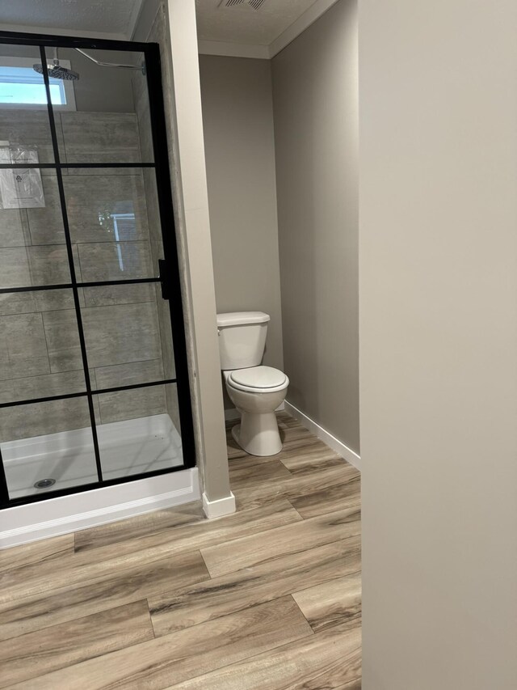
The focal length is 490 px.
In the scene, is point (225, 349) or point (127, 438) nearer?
point (127, 438)

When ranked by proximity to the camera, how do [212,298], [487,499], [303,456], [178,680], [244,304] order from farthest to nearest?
[244,304], [303,456], [212,298], [178,680], [487,499]

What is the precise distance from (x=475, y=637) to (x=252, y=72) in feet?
11.0

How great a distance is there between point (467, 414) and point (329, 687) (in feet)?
3.76

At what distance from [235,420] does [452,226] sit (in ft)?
9.70

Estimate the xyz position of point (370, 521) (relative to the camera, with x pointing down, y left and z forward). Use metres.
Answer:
(0.40, -0.26, 1.13)

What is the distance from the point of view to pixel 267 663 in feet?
5.18

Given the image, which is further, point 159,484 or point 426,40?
point 159,484

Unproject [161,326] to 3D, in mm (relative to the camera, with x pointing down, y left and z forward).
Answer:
(-94, 489, 2504)

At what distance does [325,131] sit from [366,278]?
6.48 feet

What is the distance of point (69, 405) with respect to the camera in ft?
8.08

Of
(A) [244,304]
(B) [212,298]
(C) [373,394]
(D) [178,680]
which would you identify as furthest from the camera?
(A) [244,304]

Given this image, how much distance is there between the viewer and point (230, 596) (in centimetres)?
188

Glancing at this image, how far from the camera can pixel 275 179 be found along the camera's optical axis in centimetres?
344

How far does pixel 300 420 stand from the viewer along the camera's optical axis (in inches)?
137

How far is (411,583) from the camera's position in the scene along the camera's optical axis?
102 centimetres

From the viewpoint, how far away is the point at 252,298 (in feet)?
11.6

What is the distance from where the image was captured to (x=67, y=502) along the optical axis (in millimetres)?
2367

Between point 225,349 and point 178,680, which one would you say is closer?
point 178,680

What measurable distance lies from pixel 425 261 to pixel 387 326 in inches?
6.6

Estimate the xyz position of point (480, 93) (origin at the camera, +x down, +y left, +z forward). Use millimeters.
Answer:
(-360, -318, 708)

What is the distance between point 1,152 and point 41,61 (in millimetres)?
421

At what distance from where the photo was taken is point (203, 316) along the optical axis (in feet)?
7.34
